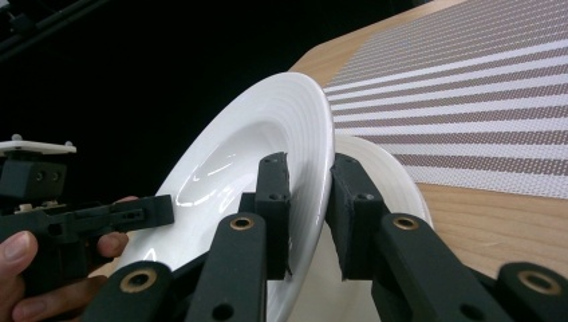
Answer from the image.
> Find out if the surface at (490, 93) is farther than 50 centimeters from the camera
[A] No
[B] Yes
[A] No
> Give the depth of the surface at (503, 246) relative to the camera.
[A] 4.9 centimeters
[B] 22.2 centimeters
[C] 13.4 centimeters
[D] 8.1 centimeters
[C] 13.4 centimeters
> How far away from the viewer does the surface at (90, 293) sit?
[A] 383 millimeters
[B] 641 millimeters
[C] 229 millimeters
[C] 229 millimeters
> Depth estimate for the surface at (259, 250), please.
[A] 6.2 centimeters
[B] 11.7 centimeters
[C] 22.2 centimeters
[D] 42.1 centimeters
[A] 6.2 centimeters
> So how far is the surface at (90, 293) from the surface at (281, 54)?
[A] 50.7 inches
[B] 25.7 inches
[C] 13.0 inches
[A] 50.7 inches
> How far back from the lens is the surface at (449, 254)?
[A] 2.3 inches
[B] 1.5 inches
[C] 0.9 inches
[A] 2.3 inches
